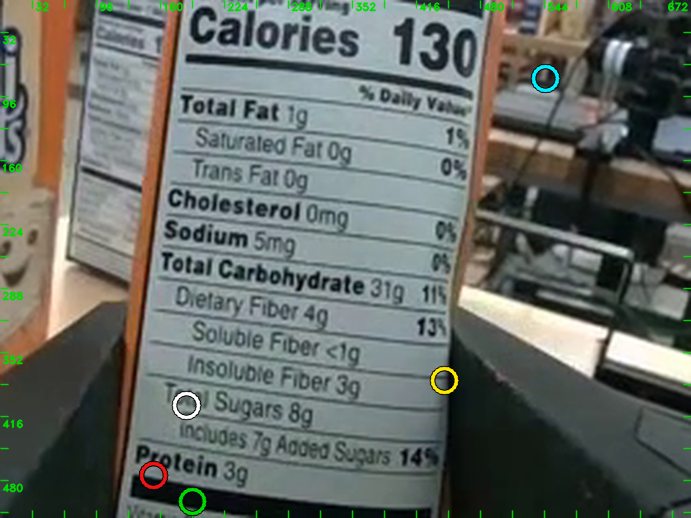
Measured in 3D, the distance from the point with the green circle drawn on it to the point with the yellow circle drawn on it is 31 mm.
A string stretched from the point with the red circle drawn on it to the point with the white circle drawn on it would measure 8 mm.
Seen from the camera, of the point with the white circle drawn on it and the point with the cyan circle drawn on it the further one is the point with the cyan circle drawn on it.
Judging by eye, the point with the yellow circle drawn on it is 96 mm from the camera.
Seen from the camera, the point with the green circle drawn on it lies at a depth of 90 mm.
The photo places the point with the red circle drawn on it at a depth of 90 mm.
